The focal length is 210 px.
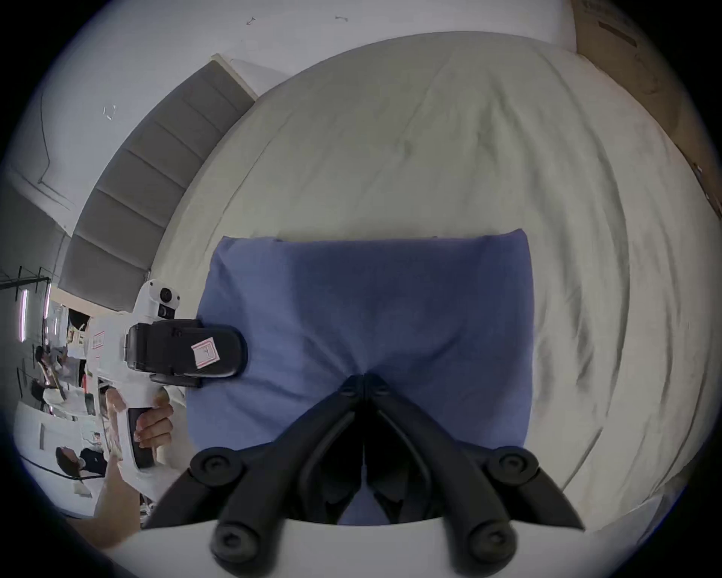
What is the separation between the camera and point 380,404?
0.077m

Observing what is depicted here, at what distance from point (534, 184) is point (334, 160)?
0.191 m

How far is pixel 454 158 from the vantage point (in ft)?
0.474

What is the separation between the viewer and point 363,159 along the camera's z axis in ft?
0.603

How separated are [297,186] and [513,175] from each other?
20.9cm

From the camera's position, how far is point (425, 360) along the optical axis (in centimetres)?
12.2

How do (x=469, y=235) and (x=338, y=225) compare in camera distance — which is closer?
(x=469, y=235)

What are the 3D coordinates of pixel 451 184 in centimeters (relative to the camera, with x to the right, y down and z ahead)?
(6.8, -7.8, 13.9)

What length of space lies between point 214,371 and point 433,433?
14.4cm

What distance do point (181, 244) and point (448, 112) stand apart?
52.3 centimetres

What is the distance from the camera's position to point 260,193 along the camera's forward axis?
24.4cm

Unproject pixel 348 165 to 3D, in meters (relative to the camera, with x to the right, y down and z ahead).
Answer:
(-0.013, -0.124, 0.190)

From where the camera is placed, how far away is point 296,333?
155 millimetres

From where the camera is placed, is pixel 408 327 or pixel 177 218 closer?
pixel 408 327

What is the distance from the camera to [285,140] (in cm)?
27.6

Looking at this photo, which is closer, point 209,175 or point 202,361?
point 202,361

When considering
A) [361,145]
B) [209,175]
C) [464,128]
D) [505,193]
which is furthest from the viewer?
[209,175]

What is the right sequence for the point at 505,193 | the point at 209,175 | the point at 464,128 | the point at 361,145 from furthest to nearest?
the point at 209,175 → the point at 361,145 → the point at 464,128 → the point at 505,193

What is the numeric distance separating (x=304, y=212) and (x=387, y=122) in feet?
0.460

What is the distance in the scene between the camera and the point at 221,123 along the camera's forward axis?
0.604 meters

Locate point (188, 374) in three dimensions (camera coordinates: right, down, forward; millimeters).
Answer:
(-128, 63, 117)

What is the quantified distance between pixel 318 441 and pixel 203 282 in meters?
0.286

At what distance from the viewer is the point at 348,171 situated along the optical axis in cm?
18.6
